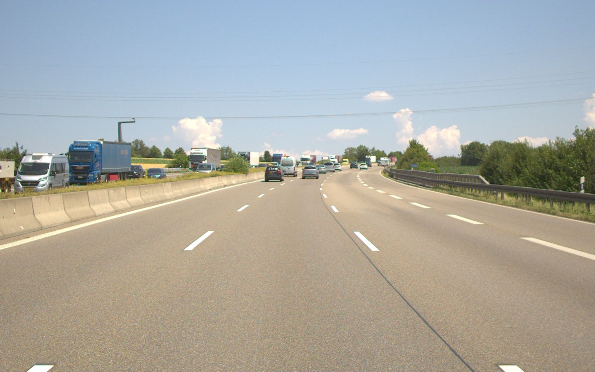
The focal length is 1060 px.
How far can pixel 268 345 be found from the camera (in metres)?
9.29

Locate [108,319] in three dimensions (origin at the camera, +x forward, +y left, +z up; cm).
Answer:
(1084, 191, -139)

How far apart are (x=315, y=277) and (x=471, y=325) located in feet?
15.6

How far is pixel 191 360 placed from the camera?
8530mm

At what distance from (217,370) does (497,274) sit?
8704 mm

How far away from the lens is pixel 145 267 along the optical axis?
54.1 feet

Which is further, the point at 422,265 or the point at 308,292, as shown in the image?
the point at 422,265

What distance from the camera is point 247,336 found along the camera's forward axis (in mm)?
9807

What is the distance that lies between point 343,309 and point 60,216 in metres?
17.1

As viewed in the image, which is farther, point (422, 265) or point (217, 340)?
point (422, 265)

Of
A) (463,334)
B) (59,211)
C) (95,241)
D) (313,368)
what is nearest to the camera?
(313,368)

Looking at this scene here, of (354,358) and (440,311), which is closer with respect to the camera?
(354,358)

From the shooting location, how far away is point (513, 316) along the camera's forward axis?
37.4ft

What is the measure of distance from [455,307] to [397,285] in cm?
226

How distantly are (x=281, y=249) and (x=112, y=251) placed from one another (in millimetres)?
3141

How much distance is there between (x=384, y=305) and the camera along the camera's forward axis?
1204cm

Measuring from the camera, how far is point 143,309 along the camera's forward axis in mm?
11696

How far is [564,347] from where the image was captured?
931 cm

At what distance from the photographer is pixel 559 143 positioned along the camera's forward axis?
175 ft

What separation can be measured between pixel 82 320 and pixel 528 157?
185 feet

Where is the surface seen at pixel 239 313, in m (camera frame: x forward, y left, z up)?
(11.49, 0.61, -1.41)

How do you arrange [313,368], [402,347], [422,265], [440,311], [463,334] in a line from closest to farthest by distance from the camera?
[313,368] < [402,347] < [463,334] < [440,311] < [422,265]

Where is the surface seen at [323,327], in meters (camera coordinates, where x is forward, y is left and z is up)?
(10.45, -0.27, -1.42)
